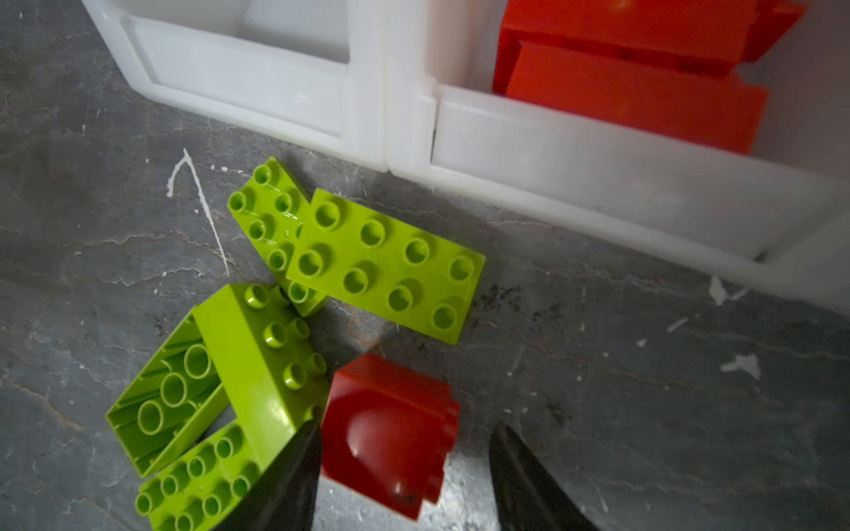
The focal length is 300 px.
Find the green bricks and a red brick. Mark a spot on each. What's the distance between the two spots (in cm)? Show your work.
Green bricks: at (386, 261), depth: about 10.2 cm
Red brick: at (391, 432), depth: about 9.3 cm
Offset in the image plane: about 5.0 cm
Depth offset = 10.2 - 9.3 = 0.9 cm
Distance = sqrt(offset in the image plane^2 + depth offset^2) = sqrt(5.0^2 + 0.9^2) = 5.1 cm
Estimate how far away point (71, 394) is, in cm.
16.3
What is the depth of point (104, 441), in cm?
15.6
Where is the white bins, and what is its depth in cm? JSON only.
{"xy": [367, 115], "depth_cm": 9.0}
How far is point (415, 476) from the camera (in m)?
0.091
